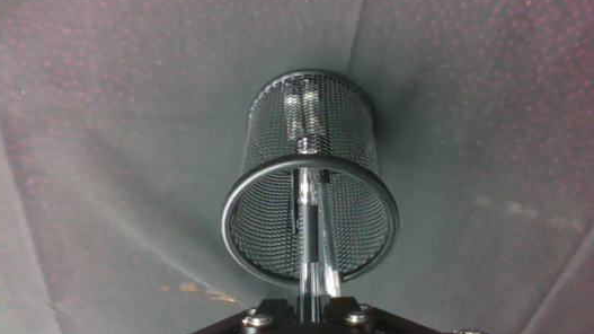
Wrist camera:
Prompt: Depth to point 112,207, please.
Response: I'd say 37.9 cm.

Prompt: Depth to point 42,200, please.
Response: I'd say 37.7 cm.

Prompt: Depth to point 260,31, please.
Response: I'd say 29.4 cm.

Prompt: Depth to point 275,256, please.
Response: I'd say 29.0 cm.

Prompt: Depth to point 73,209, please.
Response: I'd say 38.1 cm.

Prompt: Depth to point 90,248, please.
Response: I'd say 40.6 cm.

